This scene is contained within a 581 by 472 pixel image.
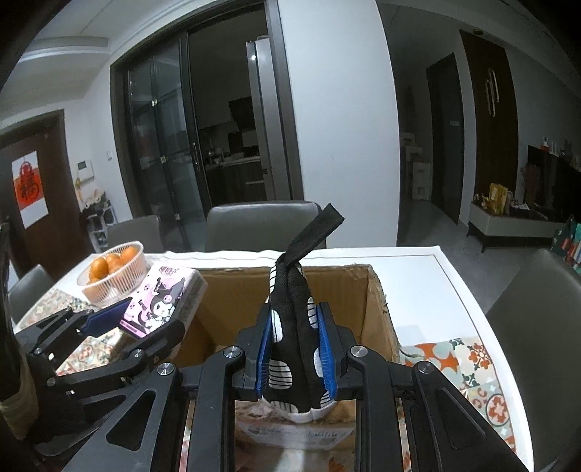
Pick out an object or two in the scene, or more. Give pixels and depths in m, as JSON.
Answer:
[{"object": "box", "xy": [378, 309], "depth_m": 0.172}, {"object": "mitt", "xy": [294, 326], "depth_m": 0.103}]

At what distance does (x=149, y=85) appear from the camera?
3.767 feet

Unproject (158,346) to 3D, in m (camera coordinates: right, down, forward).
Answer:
(-0.083, 0.059, 0.110)

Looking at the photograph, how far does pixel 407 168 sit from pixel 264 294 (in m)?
3.51

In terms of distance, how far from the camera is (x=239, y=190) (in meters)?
3.38

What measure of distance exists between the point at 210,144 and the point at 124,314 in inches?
159.80

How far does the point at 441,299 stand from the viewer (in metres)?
0.34

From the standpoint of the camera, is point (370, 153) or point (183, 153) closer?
point (370, 153)

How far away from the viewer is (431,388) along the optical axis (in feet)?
0.18

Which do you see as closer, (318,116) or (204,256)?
(204,256)

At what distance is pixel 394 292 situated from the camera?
0.38 metres

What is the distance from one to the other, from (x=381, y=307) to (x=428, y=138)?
11.569 ft

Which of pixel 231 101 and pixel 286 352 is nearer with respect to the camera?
pixel 286 352

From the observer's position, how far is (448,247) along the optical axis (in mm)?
1785

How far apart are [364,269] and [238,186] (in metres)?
3.45

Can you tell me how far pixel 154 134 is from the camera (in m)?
1.37

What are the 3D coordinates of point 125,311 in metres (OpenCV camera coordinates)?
(-0.134, 0.049, 0.137)

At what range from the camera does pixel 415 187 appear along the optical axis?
9.568 feet
